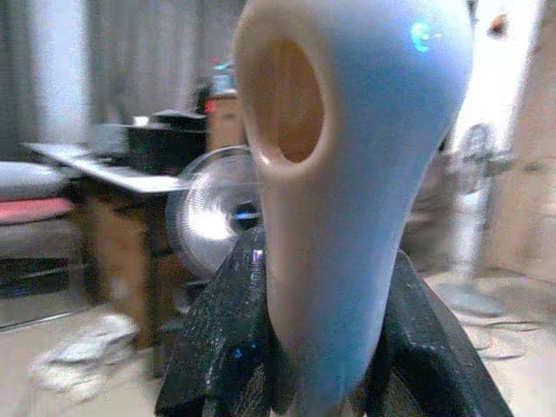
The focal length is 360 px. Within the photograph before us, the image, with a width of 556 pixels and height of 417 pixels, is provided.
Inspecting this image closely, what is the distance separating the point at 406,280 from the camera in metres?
0.067

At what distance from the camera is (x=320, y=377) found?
62 mm

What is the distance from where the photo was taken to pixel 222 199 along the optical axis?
102.1cm

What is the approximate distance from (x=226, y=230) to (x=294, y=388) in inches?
37.97

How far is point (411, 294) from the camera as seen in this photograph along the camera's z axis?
6.4cm

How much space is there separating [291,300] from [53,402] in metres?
1.252

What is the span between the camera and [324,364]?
60 millimetres

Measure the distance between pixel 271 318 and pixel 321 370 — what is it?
0.040 feet

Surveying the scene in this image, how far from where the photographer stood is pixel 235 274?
68 mm

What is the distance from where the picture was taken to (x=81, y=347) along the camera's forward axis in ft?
3.609

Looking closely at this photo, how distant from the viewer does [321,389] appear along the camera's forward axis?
6.3 centimetres

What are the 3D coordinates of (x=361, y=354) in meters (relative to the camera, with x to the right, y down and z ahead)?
(0.014, 0.024, 0.060)

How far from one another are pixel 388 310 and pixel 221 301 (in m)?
0.029

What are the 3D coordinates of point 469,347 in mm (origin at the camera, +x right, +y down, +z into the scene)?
(31, 23, 58)

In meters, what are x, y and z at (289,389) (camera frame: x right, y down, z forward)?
(0.002, 0.033, 0.066)

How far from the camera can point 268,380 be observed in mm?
62
